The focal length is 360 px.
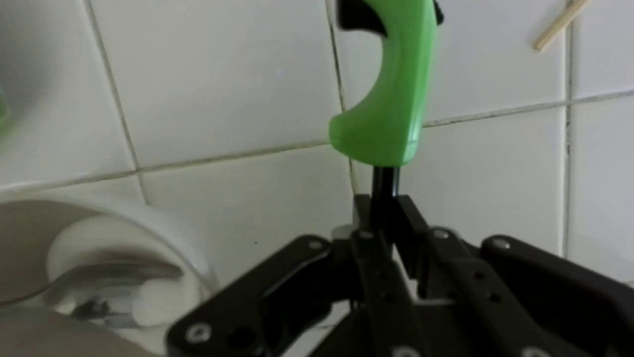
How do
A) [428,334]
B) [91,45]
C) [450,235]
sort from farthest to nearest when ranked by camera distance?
[91,45]
[450,235]
[428,334]

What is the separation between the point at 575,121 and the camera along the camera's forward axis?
7.31 inches

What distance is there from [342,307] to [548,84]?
0.523 ft

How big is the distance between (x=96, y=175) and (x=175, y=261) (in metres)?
0.06

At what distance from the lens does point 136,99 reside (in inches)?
7.14

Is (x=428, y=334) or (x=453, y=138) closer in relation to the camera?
(x=428, y=334)

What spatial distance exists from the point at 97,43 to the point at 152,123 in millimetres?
44

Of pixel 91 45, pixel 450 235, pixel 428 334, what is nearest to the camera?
pixel 428 334

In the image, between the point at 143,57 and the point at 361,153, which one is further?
the point at 143,57

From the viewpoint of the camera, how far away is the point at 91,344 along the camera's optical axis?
18.4 cm

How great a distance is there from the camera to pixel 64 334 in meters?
0.18

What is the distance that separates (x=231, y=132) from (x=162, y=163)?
4.1cm

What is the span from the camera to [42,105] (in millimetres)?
182

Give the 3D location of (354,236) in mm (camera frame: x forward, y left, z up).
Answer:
(129, -13, -20)

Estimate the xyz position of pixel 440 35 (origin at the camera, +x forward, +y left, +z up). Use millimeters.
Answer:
(174, -59, 69)

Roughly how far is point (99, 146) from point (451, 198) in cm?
18.7

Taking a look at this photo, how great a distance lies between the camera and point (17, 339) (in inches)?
6.52

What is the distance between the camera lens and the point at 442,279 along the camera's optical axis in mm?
107

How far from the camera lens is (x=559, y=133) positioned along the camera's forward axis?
0.19 metres

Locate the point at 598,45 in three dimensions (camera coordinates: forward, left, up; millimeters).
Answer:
(176, -135, 65)

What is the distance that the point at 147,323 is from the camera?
184mm

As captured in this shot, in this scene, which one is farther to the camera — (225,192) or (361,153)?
(225,192)

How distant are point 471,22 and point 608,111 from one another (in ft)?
0.28
